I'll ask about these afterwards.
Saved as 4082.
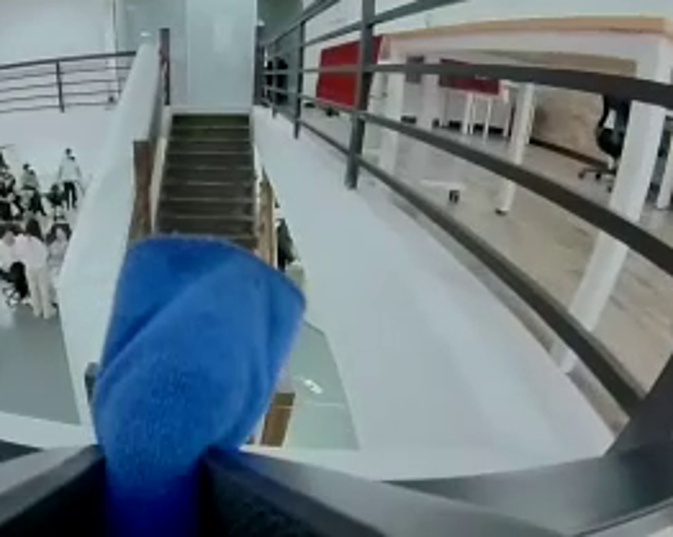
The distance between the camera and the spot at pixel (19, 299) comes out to 4.36 m.
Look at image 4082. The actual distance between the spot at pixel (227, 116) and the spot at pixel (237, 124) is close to 0.22 m.
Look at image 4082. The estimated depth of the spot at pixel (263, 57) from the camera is 5.14 m.
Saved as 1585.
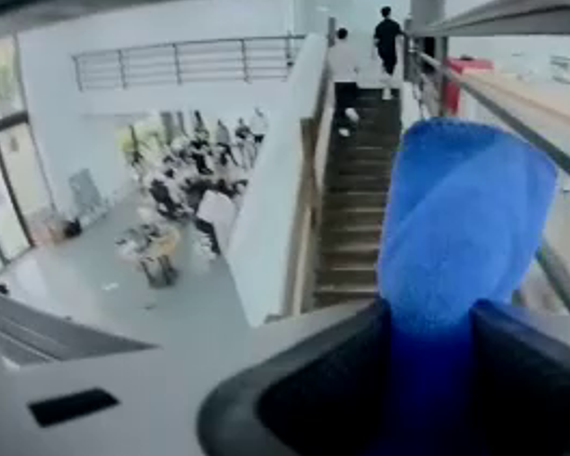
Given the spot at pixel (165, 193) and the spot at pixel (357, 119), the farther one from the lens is the spot at pixel (165, 193).
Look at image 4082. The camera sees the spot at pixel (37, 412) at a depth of 3.10 m.
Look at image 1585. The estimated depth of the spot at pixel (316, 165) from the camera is 4.65 m.
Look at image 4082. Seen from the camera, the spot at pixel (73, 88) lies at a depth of 4.70 m.
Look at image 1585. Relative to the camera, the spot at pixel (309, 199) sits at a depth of 4.54 m.
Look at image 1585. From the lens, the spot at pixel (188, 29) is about 6.22 m away.
